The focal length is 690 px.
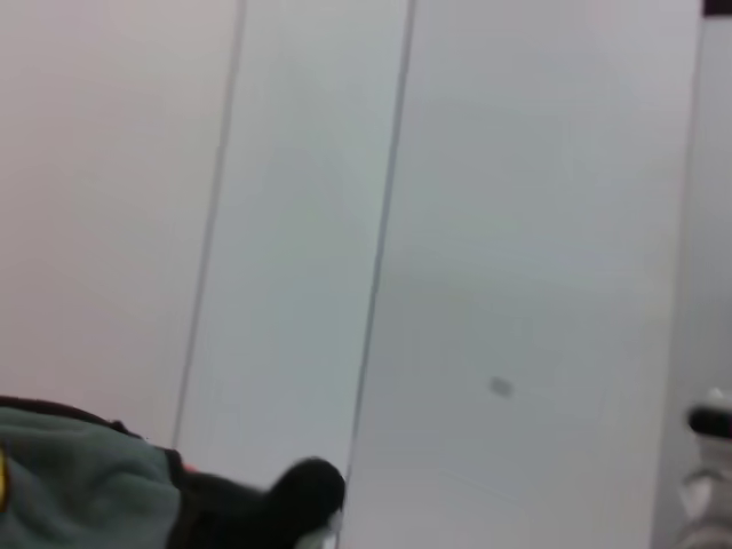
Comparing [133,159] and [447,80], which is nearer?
[133,159]

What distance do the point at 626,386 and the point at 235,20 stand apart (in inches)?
25.17

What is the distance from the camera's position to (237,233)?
666 millimetres

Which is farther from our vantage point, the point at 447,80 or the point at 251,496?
the point at 447,80

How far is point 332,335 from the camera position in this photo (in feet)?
2.884

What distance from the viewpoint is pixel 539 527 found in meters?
0.897

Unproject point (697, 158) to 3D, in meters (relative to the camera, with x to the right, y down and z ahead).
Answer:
(0.677, -0.240, 1.409)

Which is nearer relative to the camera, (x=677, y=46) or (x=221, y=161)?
(x=221, y=161)

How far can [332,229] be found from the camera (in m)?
0.850

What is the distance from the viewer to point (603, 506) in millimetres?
881

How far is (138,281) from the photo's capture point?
1.814 feet

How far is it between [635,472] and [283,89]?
629 millimetres

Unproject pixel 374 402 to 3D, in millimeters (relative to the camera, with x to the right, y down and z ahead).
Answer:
(22, 173, 971)

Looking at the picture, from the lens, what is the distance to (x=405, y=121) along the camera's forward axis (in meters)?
1.004

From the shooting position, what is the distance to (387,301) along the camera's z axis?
98.2 cm

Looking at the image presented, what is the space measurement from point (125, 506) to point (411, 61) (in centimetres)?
81.4

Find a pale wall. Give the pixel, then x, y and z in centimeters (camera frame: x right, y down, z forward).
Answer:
(514,229), at (21.2, -6.7, 95.2)

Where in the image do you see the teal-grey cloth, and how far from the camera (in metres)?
[80, 482], 0.359 metres

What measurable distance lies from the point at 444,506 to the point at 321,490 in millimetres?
644
